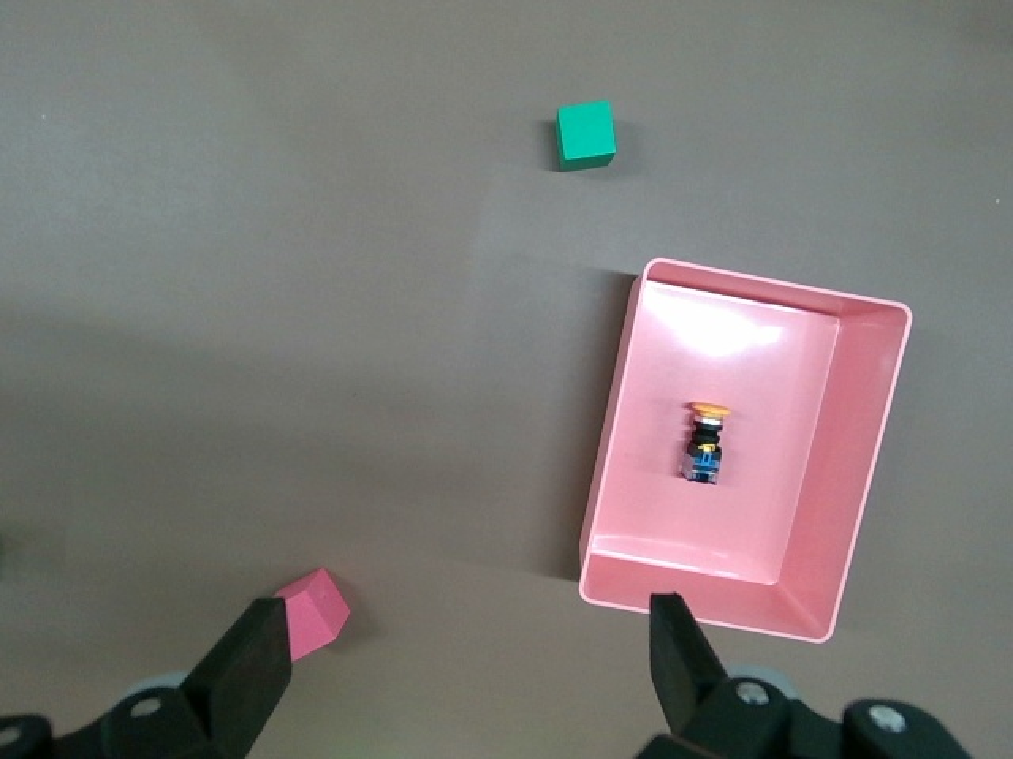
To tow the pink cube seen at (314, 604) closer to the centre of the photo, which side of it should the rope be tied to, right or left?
Right.
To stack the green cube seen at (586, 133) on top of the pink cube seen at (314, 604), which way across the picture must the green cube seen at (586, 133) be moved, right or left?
Left.
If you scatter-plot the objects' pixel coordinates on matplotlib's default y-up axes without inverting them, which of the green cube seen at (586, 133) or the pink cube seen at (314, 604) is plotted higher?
The pink cube.
